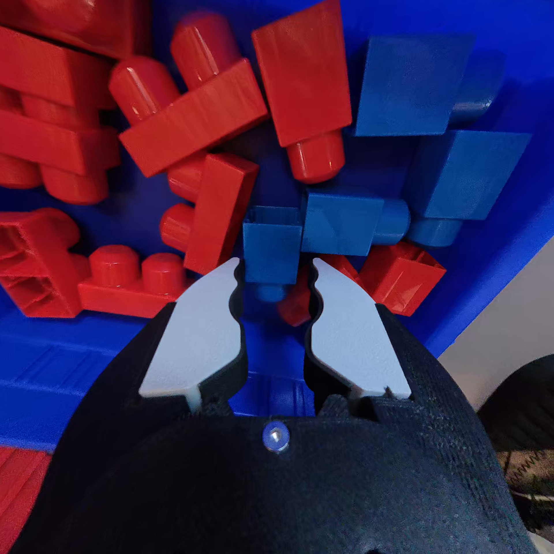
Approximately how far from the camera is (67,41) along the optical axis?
0.089m

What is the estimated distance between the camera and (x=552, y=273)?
0.559 feet

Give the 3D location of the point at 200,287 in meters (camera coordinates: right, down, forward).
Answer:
(-0.034, 0.004, 0.102)

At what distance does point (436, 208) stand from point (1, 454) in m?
0.495

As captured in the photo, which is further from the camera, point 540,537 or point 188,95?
point 540,537

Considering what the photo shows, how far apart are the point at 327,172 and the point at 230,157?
4.9 cm

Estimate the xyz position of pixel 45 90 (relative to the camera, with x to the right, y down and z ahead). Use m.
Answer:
(-0.092, -0.074, 0.092)

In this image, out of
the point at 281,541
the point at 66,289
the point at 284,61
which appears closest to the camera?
the point at 281,541

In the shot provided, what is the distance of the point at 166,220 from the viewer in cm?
12.6

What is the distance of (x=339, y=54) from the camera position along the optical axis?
0.084 m

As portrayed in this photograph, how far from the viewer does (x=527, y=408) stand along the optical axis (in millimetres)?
235

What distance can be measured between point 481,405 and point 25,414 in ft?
1.311

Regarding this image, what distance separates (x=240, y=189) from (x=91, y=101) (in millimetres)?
76

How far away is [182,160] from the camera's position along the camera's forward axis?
0.107m

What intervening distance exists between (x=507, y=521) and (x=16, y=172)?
0.683 ft

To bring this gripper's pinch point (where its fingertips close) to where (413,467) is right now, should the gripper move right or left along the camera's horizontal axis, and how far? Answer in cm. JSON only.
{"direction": "right", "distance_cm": 2.7}

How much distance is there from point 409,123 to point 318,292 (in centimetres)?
7.9

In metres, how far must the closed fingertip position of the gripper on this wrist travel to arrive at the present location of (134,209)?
0.098

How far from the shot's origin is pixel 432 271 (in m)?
0.132

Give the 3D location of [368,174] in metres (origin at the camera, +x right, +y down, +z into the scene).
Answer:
(0.053, -0.059, 0.134)

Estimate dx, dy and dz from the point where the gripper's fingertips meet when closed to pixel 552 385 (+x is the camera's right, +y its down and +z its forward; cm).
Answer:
(25.4, 10.9, 7.0)

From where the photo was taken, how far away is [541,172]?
0.099m

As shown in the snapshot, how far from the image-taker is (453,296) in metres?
0.130

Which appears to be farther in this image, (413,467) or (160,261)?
(160,261)

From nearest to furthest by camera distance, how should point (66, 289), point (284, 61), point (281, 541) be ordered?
point (281, 541), point (284, 61), point (66, 289)

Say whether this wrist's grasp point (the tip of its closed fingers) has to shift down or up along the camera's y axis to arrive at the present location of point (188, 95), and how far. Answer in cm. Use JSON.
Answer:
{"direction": "up", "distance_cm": 6.3}

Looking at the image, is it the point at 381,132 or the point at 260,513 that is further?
the point at 381,132
